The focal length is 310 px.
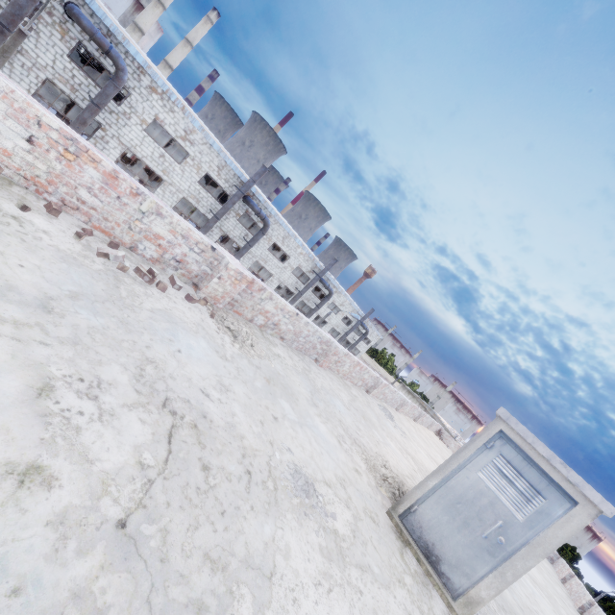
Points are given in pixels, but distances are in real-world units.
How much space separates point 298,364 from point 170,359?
4196 millimetres

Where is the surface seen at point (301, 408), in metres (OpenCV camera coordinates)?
(-0.10, 1.68, 5.09)

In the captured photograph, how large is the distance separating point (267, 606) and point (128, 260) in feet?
13.0

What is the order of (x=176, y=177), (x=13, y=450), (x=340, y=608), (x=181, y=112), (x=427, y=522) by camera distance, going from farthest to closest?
(x=176, y=177) > (x=181, y=112) > (x=427, y=522) > (x=340, y=608) > (x=13, y=450)

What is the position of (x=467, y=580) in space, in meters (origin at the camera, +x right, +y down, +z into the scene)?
(2.03, 3.48, 3.91)

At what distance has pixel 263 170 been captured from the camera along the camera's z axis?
23656mm

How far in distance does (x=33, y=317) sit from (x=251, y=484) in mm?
2147

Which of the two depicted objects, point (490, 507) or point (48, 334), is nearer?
point (48, 334)

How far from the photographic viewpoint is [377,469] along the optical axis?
19.2ft

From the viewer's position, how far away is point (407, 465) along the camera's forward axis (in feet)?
27.1

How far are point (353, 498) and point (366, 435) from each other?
3.18 m

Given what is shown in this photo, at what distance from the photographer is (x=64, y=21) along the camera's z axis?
600 inches

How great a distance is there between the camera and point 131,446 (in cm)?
204

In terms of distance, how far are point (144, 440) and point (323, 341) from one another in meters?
6.51

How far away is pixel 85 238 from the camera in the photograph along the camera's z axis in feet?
11.9

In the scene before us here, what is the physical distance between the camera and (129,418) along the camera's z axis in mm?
2199

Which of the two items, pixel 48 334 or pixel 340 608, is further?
pixel 340 608

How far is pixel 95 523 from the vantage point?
1.55 m

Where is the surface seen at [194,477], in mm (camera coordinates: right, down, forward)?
(-833, 1251, 2268)

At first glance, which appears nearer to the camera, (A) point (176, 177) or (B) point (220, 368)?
(B) point (220, 368)

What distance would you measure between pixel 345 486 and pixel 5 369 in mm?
3913

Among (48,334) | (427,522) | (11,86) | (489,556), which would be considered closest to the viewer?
(48,334)

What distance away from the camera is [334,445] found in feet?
16.6
